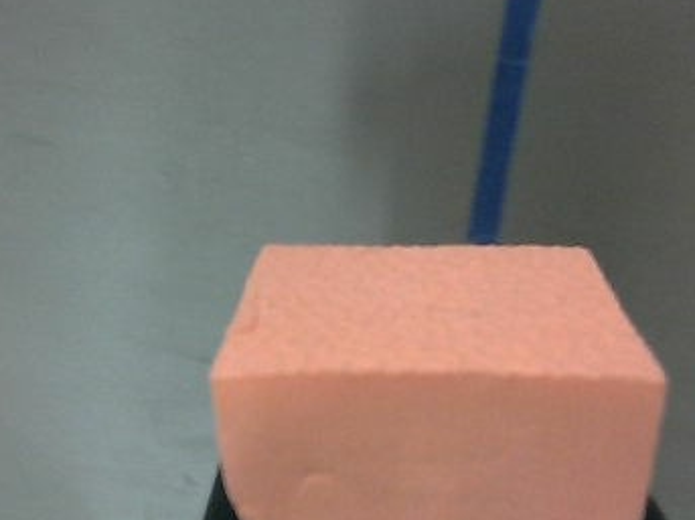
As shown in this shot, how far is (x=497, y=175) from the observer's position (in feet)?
0.940

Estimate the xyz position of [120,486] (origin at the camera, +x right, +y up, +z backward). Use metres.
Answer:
(-0.076, -0.076, -0.315)

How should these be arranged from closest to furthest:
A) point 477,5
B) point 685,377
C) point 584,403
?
point 584,403 → point 477,5 → point 685,377

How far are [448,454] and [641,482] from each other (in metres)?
0.025

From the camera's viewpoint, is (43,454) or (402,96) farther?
(43,454)

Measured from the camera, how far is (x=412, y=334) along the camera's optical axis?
124mm

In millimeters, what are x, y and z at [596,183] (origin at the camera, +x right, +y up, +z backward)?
(76, 23, -286)

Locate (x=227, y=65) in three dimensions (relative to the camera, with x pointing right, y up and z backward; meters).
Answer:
(-0.036, 0.059, -0.285)

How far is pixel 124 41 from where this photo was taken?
11.20 inches

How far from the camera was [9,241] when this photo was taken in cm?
29.8

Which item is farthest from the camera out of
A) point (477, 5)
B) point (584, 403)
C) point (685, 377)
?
point (685, 377)

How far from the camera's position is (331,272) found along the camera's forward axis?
0.145 metres

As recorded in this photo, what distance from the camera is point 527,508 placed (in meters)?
0.120

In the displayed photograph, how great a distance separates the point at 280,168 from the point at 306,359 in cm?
17.7

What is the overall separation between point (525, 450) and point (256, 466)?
0.034 meters

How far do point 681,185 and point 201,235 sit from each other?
0.148m

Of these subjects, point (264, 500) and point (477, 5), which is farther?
point (477, 5)

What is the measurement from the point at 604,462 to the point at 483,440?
0.016 meters

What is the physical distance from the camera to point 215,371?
4.62 inches

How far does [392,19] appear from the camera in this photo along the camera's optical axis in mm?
280

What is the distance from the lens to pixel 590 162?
0.284 m

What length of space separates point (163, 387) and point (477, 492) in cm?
20.3

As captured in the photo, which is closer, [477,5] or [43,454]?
[477,5]
